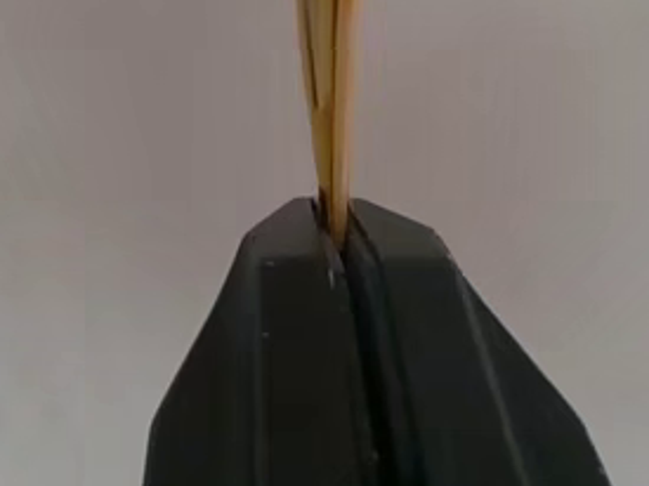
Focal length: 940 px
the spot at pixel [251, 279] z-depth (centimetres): 7.7
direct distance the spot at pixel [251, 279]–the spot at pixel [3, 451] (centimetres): 8.8
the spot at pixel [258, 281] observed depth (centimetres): 7.7
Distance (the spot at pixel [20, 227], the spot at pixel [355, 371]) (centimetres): 8.6
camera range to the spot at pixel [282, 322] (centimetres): 7.3
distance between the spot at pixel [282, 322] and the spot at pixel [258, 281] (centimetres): 0.5
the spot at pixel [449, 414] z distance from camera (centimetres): 6.7
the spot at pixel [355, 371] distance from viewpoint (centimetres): 7.0
